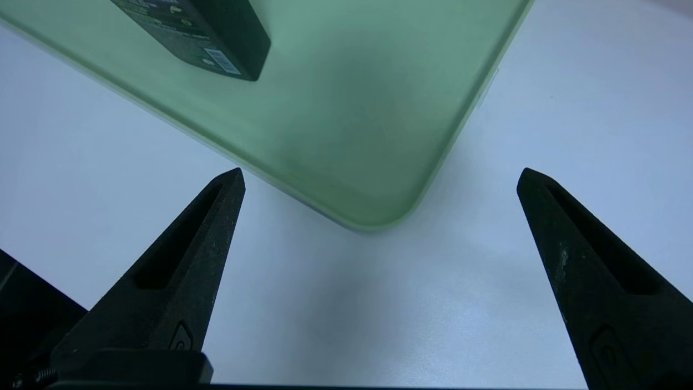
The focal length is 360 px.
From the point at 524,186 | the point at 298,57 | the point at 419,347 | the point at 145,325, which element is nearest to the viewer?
the point at 145,325

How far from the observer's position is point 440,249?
229 millimetres

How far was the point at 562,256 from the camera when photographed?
92mm

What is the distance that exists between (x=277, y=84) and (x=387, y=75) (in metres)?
0.076

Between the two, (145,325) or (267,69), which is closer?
(145,325)

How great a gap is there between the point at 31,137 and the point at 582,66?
1.288 ft

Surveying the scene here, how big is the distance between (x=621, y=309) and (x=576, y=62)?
220 millimetres

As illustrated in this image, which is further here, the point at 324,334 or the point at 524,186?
the point at 324,334

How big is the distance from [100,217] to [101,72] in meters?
0.107

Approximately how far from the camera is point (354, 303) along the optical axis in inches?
9.09

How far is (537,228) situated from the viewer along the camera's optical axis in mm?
105

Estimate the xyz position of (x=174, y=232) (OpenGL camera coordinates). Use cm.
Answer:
(-4.1, -0.9, -8.6)

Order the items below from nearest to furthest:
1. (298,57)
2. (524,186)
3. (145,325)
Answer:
(145,325)
(524,186)
(298,57)

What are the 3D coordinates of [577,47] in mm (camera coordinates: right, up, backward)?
(152, 97, -234)

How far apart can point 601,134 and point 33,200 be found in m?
0.396

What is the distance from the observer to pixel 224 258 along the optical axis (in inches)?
4.05

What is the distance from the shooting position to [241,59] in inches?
8.77

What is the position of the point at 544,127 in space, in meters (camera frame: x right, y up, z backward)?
(0.128, 0.044, -0.231)

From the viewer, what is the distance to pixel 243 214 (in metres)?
0.245

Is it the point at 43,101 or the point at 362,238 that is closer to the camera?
the point at 362,238

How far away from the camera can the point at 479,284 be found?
0.225 m

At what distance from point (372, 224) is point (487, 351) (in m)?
0.106

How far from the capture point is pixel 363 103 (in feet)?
0.798
